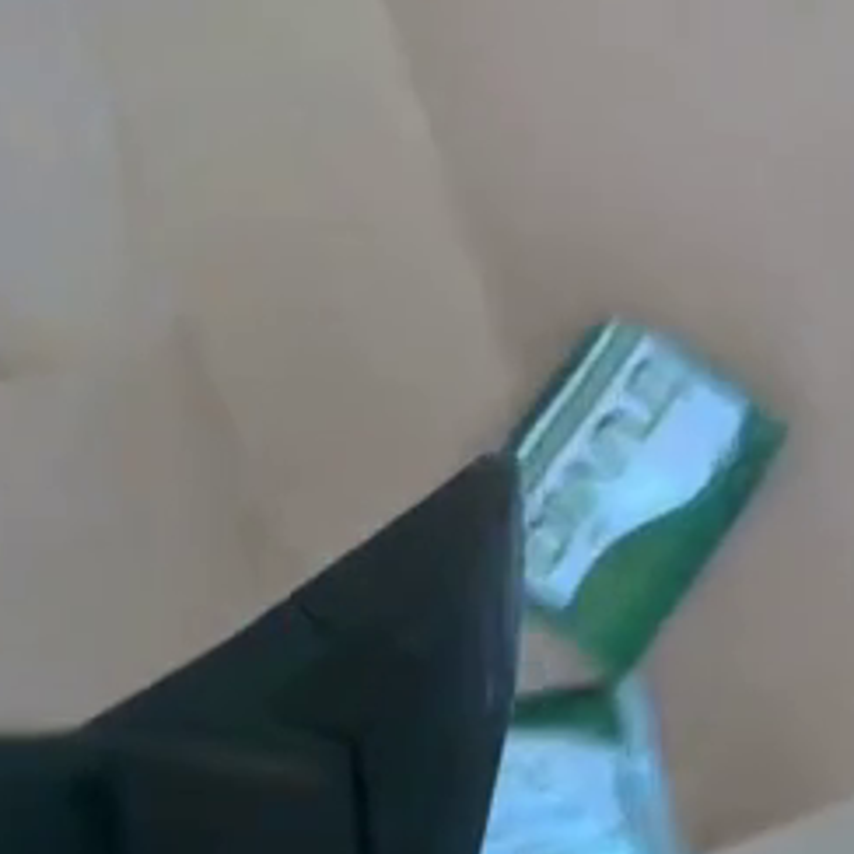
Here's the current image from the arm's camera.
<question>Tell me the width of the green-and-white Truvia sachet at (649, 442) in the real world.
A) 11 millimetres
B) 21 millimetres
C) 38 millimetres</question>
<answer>C</answer>
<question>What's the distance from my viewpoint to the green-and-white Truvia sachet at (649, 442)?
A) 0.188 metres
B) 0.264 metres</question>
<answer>A</answer>
